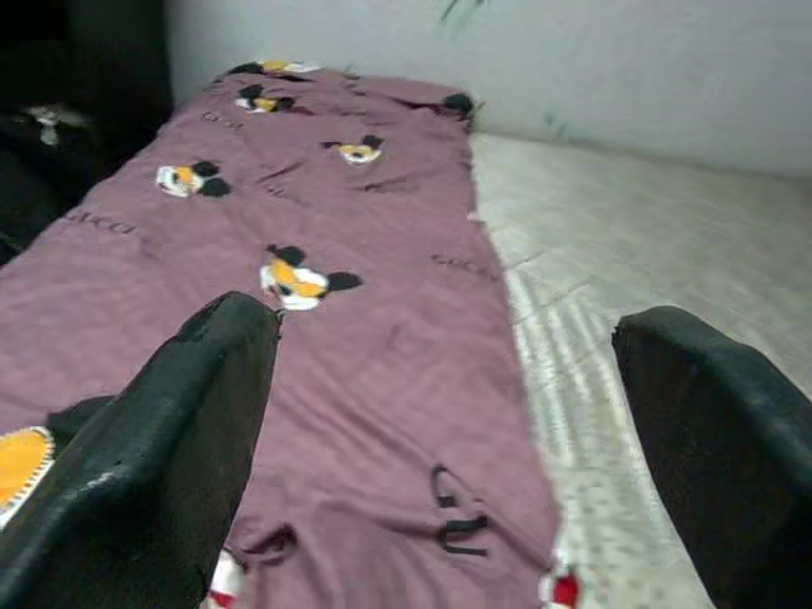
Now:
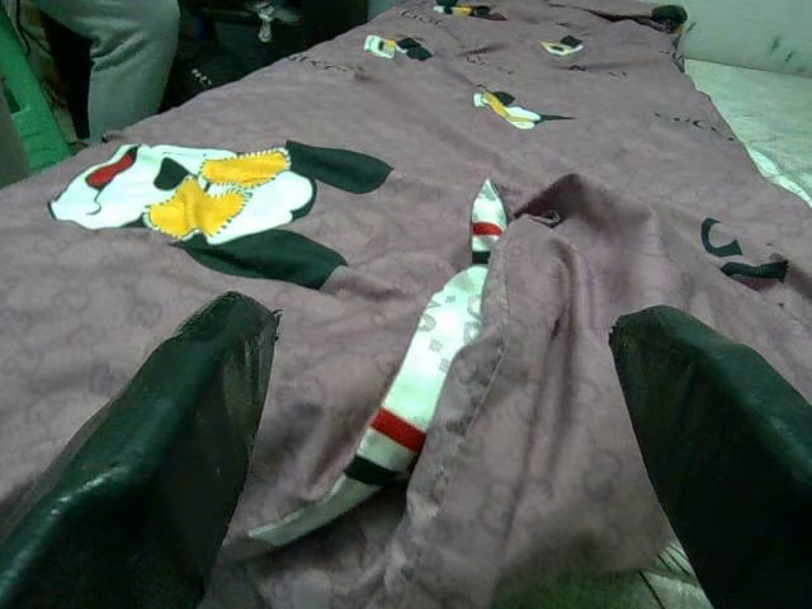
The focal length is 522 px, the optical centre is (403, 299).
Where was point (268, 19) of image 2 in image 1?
[50, 123]
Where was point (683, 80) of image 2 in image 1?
[466, 190]
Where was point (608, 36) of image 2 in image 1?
[406, 129]
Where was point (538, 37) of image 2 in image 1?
[340, 138]
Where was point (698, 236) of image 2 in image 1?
[427, 483]
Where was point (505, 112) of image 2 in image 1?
[293, 278]
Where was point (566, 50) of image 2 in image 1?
[366, 155]
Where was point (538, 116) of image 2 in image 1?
[324, 279]
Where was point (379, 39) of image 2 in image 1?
[173, 171]
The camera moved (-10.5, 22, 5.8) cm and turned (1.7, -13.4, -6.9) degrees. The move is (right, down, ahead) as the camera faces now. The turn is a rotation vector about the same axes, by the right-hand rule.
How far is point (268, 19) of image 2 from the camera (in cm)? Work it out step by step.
Match in image 1: (50, 123)
Lens distortion: small
Corrected for the turn = (50, 123) rotated by (-1.7, 13.4, 6.9) degrees = (227, 129)
Shift in y = 129 − 19 = 110 px
Pixels from centre = 129 − 299 = -170 px
Depth = (focal length × move down − pixels from centre × move ahead) / shift = (522 × 22 − (-170) × 5.8) / 110 = (11484 − (-986)) / 110 = 12470 / 110 = 113.4 cm
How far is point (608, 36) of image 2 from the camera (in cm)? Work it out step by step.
Match in image 1: (406, 129)
Lens distortion: small
Corrected for the turn = (406, 129) rotated by (-1.7, 13.4, 6.9) degrees = (550, 150)
Shift in y = 150 − 36 = 114 px
Pixels from centre = 150 − 299 = -149 px
Depth = (focal length × move down − pixels from centre × move ahead) / shift = (522 × 22 − (-149) × 5.8) / 114 = (11484 − (-864.2)) / 114 = 12348.2 / 114 = 108.3 cm
